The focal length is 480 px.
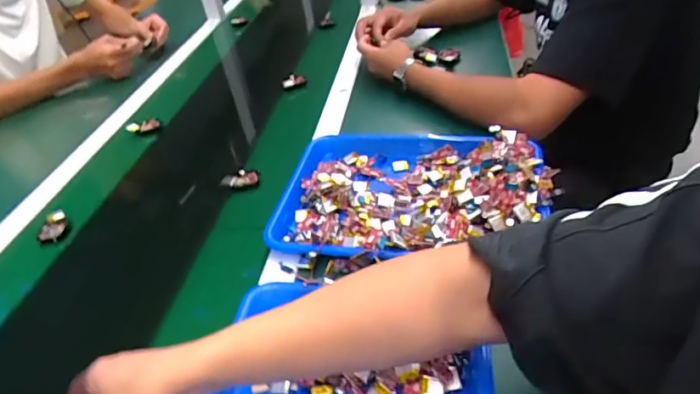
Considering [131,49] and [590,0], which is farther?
[131,49]

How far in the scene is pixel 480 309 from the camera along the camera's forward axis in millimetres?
354

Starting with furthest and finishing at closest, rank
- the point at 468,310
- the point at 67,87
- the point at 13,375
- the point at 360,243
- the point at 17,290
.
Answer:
1. the point at 67,87
2. the point at 13,375
3. the point at 17,290
4. the point at 360,243
5. the point at 468,310

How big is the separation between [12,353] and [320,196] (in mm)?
624

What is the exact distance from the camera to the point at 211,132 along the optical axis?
1.548m

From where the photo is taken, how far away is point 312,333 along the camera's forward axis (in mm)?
375

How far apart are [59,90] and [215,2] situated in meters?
0.459

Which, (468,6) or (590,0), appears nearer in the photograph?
(590,0)

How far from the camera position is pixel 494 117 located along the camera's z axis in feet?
2.499

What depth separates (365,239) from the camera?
0.555 meters

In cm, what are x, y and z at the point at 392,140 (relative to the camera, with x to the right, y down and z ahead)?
(6.0, -8.1, 69.3)

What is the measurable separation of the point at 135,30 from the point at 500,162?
0.983 meters

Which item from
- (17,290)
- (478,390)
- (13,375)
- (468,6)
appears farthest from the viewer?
(468,6)

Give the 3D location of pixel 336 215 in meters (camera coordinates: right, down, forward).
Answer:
(-0.017, 0.023, 0.614)

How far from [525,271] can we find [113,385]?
12.64 inches

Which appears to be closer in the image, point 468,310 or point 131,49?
point 468,310

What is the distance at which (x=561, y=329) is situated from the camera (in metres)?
0.296

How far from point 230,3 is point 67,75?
5.517ft

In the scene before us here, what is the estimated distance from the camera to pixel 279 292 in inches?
20.13

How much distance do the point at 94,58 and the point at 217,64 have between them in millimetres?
391

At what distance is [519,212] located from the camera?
537 millimetres

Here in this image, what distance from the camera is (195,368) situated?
36.8cm

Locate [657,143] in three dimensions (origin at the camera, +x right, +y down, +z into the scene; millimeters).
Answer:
(578, -100, 908)
